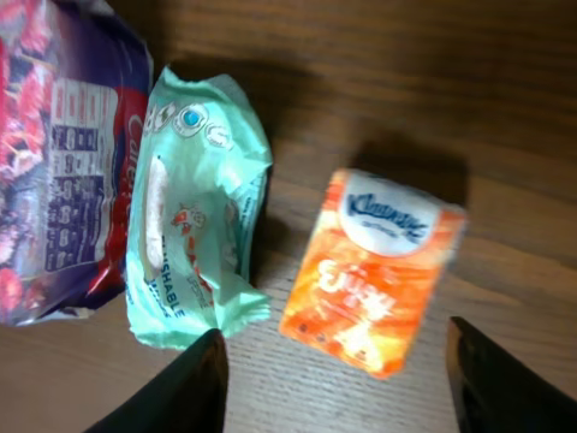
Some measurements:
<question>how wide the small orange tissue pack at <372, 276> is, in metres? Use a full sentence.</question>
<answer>The width of the small orange tissue pack at <372, 276> is 0.049 m.</answer>
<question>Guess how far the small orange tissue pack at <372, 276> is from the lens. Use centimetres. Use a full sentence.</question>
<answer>The z-distance from the camera to the small orange tissue pack at <372, 276> is 14.7 cm.</answer>
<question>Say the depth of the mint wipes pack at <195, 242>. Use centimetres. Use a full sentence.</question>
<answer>The mint wipes pack at <195, 242> lies at roughly 15.3 cm from the camera.</answer>
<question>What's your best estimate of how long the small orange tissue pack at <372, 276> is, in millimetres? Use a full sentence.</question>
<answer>Based on the photo, the length of the small orange tissue pack at <372, 276> is estimated at 72 mm.</answer>
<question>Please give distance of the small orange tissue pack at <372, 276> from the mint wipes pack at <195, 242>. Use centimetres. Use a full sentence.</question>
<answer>The estimated distance from the mint wipes pack at <195, 242> to the small orange tissue pack at <372, 276> is 7.0 cm.</answer>
